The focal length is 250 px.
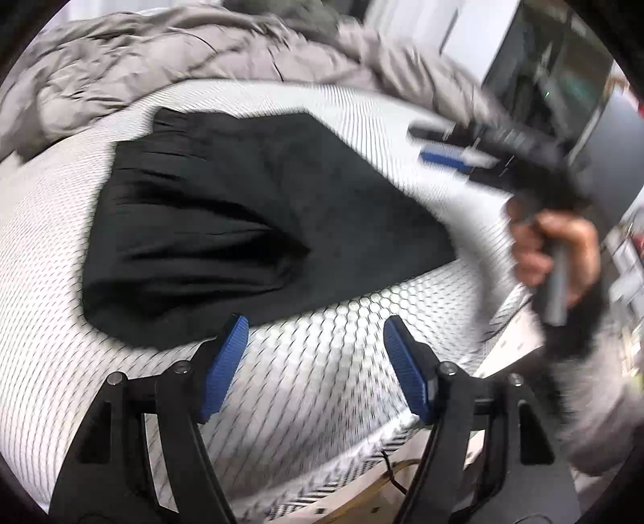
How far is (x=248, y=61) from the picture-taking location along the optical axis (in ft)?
1.722

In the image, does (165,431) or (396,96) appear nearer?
(165,431)

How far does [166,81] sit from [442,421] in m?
0.738

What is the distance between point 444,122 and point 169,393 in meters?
0.906

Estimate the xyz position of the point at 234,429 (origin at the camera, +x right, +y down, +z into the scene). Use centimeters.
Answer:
(-5.3, 10.9, 12.7)

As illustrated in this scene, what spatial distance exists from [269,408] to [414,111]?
83.9 centimetres

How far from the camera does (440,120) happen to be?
0.661 m

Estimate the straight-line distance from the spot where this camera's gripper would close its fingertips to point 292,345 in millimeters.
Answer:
54

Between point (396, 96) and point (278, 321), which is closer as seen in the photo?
point (278, 321)

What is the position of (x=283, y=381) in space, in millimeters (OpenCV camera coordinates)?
(-24, 84, 157)

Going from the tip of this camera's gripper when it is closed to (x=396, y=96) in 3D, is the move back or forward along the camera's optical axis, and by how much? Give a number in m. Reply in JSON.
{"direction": "forward", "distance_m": 0.511}

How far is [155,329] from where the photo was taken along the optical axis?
5.59 inches

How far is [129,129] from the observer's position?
312 millimetres

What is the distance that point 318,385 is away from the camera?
0.526ft

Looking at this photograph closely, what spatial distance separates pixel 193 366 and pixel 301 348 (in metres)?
0.105

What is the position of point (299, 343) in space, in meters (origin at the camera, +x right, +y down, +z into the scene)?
(-0.013, 0.062, 0.175)

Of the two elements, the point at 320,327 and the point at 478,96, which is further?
the point at 478,96

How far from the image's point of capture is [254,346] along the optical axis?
0.167 m

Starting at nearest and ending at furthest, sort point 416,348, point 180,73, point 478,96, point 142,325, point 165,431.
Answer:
point 165,431 < point 416,348 < point 142,325 < point 180,73 < point 478,96

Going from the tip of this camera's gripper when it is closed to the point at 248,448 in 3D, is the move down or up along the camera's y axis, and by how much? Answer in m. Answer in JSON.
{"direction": "down", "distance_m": 0.085}

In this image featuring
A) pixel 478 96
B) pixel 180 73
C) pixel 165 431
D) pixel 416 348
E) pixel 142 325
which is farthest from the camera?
pixel 478 96

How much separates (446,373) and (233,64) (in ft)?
2.560

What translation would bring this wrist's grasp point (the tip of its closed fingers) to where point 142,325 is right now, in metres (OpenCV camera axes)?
(-0.122, 0.012, 0.008)

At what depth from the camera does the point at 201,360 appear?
3.18 inches

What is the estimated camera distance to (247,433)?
127 millimetres

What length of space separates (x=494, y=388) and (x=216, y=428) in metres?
0.154

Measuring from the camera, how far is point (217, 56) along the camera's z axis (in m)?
0.479
